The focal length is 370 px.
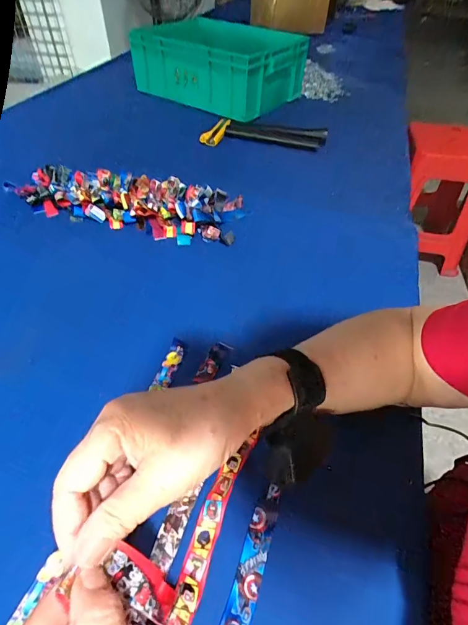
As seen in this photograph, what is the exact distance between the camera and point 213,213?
2.007ft

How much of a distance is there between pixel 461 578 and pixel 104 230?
0.607 meters

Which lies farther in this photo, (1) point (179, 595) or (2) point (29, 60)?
(2) point (29, 60)

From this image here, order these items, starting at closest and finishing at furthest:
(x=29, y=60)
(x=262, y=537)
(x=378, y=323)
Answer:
(x=262, y=537), (x=378, y=323), (x=29, y=60)

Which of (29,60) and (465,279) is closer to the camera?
(465,279)

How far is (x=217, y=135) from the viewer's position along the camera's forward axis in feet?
2.776

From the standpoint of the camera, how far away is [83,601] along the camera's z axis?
0.625ft

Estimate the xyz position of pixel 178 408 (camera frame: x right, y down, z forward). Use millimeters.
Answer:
(-33, 58, 223)

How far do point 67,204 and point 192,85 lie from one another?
528mm

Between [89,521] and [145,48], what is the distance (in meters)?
1.088

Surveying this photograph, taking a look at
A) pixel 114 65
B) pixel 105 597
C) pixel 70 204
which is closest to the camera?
pixel 105 597

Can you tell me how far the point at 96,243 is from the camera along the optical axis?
603mm

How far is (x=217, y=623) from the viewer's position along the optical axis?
276 mm

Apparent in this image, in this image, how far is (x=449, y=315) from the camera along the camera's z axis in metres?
0.307

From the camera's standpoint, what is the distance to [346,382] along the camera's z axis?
0.307 meters

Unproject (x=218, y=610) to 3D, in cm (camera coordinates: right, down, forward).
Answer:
(-1.2, 22.7, 28.1)

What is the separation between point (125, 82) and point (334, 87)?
597mm

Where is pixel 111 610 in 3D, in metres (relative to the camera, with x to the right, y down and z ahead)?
(-0.063, 0.152, 0.188)

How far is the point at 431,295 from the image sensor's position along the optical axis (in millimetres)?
1619

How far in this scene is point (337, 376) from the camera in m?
0.300

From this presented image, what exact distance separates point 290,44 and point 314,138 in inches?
9.04

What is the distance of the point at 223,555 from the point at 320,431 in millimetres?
142
